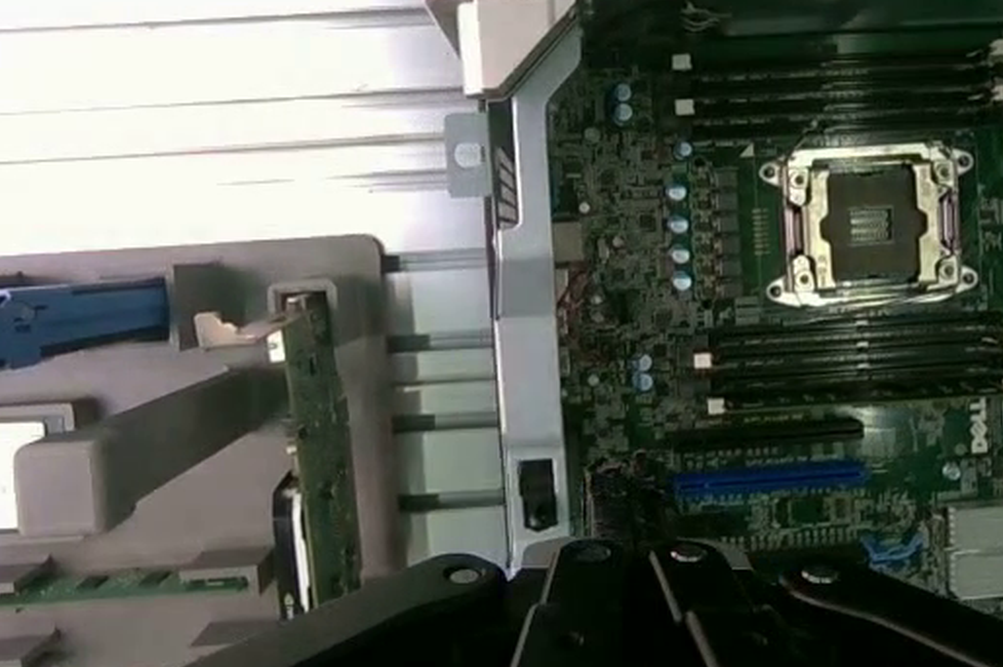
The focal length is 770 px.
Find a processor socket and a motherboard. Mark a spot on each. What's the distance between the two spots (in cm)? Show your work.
Processor socket: at (871, 211), depth ≈ 35.9 cm
Motherboard: at (857, 274), depth ≈ 35.9 cm
Difference across the image ≈ 3.0 cm
Depth difference = 35.9 - 35.9 = 0.0 cm
Total distance = √(difference across the image² + depth difference²) = √(3.0² + 0.0²) = 3.0 cm
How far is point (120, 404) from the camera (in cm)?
36.7
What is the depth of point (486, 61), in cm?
20.9
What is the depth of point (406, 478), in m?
0.379
